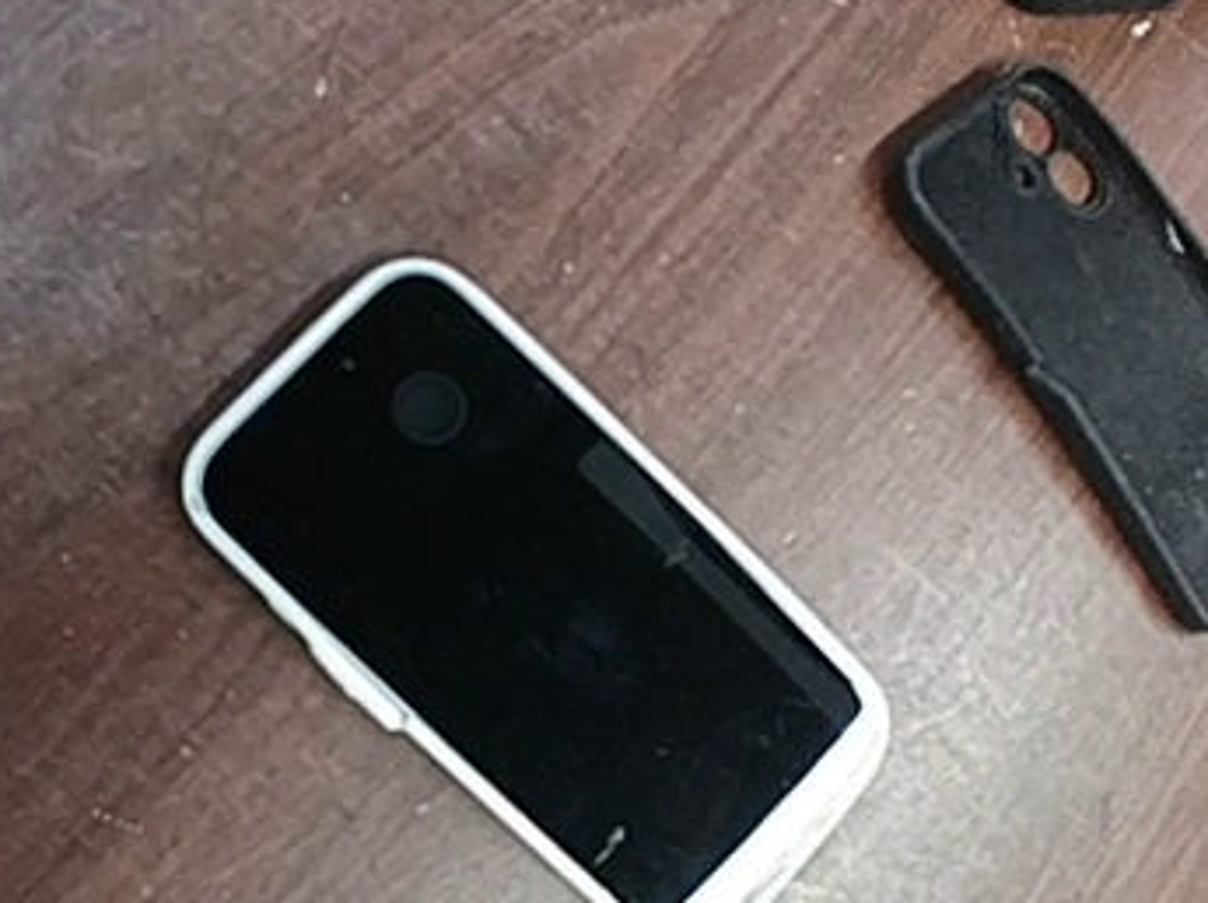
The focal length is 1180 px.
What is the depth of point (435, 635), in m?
0.235
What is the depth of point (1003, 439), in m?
0.266
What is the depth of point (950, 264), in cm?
26.2
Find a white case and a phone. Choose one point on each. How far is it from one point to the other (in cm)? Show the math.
White case: at (737, 894), depth ≈ 23.6 cm
Phone: at (505, 579), depth ≈ 23.8 cm
Offset across the image ≈ 8.3 cm
Depth offset = 23.8 − 23.6 = 0.2 cm
Distance = √(offset across the image² + depth offset²) = √(8.3² + 0.2²) = 8.3 cm
